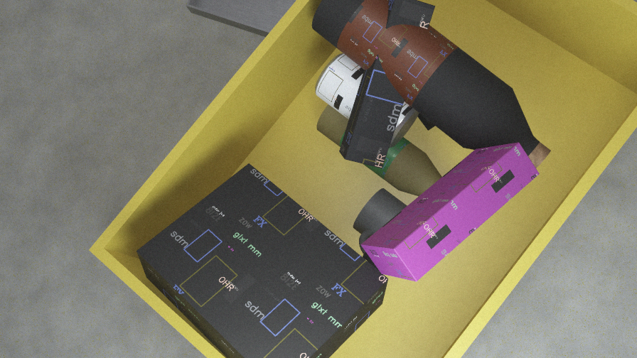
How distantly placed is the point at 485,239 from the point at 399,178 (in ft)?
0.455

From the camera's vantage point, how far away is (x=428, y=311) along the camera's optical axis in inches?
35.11

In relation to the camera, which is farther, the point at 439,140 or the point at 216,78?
the point at 216,78

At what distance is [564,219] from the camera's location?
72.9 cm

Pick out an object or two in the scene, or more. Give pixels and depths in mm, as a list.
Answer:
- box (449,211): 688 mm
- bottle (430,75): 781 mm

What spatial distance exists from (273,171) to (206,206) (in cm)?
18.8

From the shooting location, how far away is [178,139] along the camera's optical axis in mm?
1009

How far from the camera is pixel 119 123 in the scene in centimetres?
103.0

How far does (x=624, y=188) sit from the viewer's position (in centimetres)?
89.0

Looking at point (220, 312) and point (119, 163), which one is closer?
point (220, 312)

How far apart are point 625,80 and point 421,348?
435mm

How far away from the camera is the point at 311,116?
98.0 cm

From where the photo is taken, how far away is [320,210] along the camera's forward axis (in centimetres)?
94.6

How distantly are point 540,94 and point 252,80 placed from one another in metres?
0.388

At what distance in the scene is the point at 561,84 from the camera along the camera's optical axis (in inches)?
36.69

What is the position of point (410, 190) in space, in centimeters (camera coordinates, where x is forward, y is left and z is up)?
(89.2, -11.8, -1.5)

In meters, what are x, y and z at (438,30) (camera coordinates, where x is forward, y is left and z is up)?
(0.979, -0.169, 0.210)
